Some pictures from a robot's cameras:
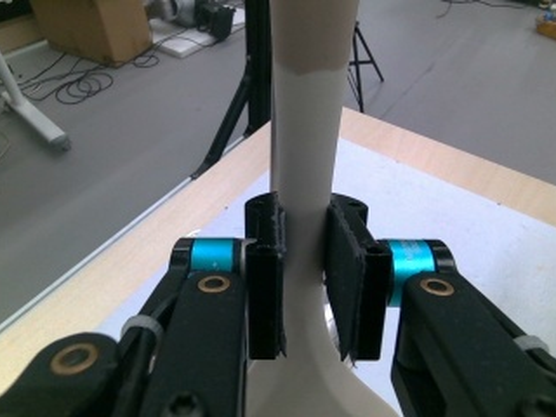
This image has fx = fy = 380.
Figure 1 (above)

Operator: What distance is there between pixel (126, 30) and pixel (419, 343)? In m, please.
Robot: 2.224
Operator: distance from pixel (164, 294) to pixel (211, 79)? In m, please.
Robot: 1.973
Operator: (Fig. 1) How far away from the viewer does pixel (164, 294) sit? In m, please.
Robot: 0.072
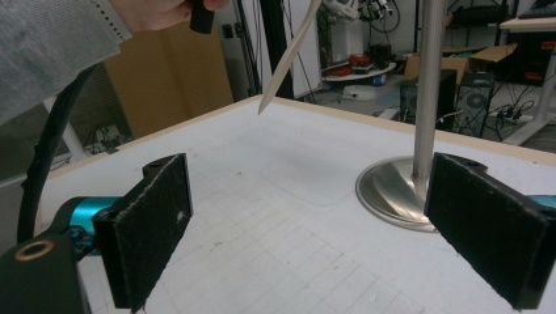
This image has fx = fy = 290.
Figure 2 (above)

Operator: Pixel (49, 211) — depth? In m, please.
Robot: 0.427
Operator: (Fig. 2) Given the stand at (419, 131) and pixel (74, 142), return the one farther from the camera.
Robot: pixel (74, 142)
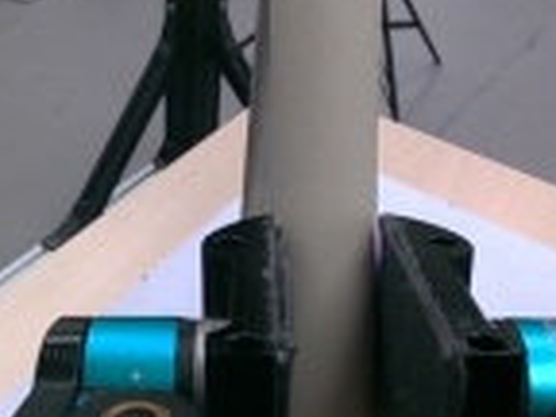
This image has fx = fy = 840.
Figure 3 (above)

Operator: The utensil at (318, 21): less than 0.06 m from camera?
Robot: Nope.
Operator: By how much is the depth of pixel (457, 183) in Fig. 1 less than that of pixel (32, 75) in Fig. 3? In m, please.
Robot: 1.421
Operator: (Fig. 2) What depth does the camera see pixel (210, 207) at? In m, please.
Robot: 0.368
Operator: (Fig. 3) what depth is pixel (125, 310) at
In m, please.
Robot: 0.504
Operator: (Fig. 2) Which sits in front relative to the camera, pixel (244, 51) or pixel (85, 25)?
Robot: pixel (85, 25)
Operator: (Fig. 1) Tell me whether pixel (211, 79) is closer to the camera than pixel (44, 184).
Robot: Nope.
